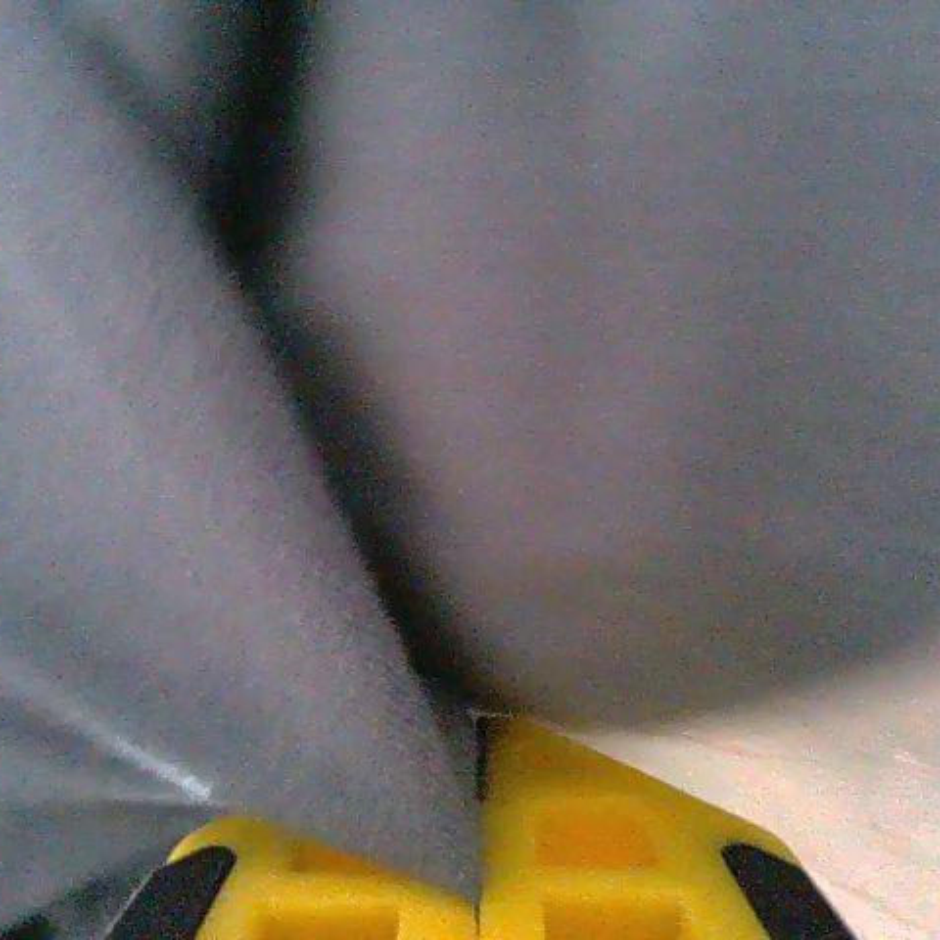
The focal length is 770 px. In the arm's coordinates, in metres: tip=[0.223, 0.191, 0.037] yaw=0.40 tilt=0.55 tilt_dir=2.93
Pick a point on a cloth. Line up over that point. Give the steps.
Cloth: at (425, 263)
Where the gripper would land: (551, 682)
Offset right in the image ≈ -0.016 m
Offset up in the image ≈ 0.061 m
Image right, in the arm's axes = (cos(yaw), sin(yaw)) = (cos(0.40), sin(0.40)) = (0.921, 0.389)
Image up, in the arm's axes = (-sin(yaw), cos(yaw)) = (-0.389, 0.921)
Move = offset right * image right + offset up * image up = -0.016 * (0.921, 0.389) + 0.061 * (-0.389, 0.921) = (-0.038, 0.050) m
New position = tip + move = (0.223, 0.191) + (-0.038, 0.050) = (0.185, 0.241) m
Length of the move = sqrt((-0.038)^2 + 0.050^2) = 0.063 m
Lined up before moving (within 0.02 m)? 0.063 >= 0.02, so no
